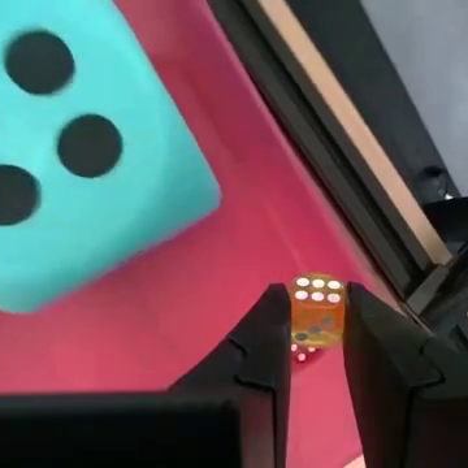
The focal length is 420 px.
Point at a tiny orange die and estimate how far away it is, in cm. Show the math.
Location: (319, 312)
Edge pixels: (317, 273), (317, 347)
Apparent size = 347 - 273 = 74 px
Physical size ≈ 1.9 cm
Distance from the camera = focal length * physical size / apparent size = 420 * 1.9 / 74 = 10.8 cm
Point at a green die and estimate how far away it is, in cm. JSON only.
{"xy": [22, 144], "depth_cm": 10.9}
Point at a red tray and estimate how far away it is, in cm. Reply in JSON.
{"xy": [256, 221], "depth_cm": 19.7}
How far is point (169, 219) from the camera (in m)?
0.118
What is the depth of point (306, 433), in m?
0.194
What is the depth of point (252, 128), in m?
0.195
